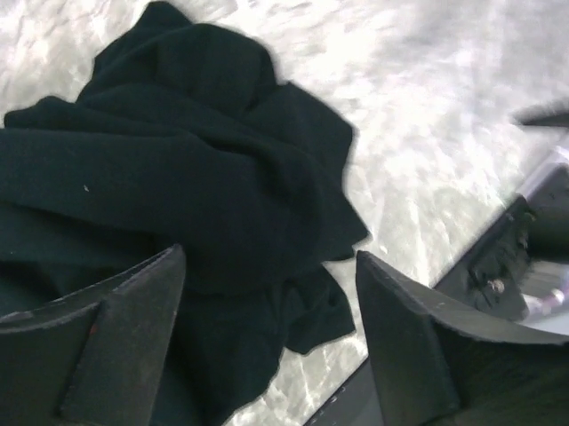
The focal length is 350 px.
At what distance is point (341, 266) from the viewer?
1.044 feet

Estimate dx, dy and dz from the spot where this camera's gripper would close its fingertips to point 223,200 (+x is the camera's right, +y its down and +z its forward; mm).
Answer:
(-21, -25, 10)

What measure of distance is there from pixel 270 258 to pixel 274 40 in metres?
0.192

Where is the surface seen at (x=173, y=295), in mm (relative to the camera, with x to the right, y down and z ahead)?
(-42, 31, 134)

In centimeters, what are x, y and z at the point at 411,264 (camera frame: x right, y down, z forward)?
(12.9, 5.0, 35.0)

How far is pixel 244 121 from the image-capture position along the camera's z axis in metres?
0.206

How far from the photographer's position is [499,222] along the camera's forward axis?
39.4 cm

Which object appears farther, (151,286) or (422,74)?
(422,74)

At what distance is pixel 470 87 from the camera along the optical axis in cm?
36.6

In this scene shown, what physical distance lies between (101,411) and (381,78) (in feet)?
1.066

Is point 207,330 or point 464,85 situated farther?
point 464,85

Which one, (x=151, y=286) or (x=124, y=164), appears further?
(x=124, y=164)

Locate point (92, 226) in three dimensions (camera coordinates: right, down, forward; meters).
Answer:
(-0.084, 0.005, 0.152)

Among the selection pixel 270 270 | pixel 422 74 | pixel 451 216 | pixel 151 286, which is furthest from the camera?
pixel 451 216

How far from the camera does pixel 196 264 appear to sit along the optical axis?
15.8 cm

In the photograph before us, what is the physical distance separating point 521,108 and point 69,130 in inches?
17.80

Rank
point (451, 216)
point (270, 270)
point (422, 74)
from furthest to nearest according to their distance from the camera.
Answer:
point (451, 216)
point (422, 74)
point (270, 270)

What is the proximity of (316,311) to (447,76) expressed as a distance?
0.887 ft

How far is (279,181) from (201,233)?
6.1cm

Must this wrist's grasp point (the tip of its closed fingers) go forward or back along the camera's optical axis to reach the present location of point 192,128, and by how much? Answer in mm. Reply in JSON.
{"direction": "forward", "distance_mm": 28}

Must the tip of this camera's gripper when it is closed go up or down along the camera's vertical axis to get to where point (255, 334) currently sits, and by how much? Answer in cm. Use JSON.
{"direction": "down", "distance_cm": 5.4}

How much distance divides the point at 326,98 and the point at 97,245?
0.728ft

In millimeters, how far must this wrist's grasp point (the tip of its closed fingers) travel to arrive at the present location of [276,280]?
44

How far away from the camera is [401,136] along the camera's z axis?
334mm

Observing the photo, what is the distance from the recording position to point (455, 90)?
1.173 feet

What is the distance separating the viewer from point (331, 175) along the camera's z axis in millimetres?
280

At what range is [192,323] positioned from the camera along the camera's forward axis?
19.6 cm
